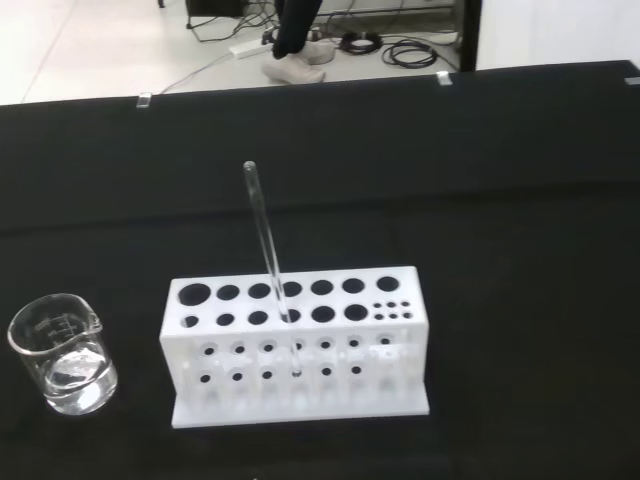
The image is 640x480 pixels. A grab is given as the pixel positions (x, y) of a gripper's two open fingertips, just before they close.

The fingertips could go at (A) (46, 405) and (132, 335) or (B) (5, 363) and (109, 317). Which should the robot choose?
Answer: B

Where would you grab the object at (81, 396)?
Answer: [[8, 369], [109, 319]]

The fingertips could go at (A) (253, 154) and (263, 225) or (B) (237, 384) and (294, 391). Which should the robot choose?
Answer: A

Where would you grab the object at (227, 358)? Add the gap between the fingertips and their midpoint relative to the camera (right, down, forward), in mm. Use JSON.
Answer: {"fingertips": [[229, 191], [294, 196]], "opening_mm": 49, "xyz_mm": [-44, -34, 446]}

